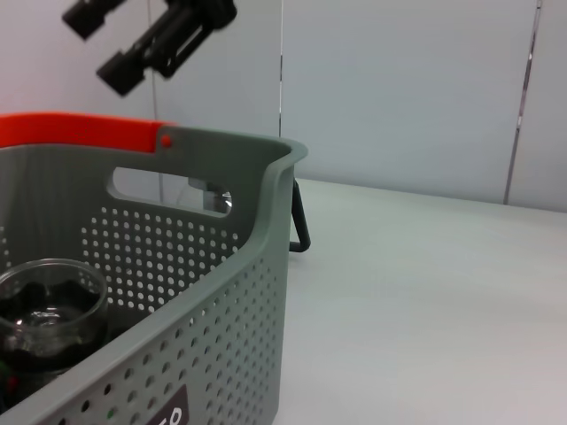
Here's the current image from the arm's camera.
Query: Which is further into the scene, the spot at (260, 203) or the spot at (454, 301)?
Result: The spot at (454, 301)
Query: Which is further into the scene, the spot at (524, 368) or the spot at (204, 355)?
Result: The spot at (524, 368)
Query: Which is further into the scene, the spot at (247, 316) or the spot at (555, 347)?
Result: The spot at (555, 347)
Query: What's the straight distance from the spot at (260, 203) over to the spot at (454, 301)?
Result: About 33.9 centimetres
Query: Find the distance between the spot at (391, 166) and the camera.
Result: About 91.0 centimetres
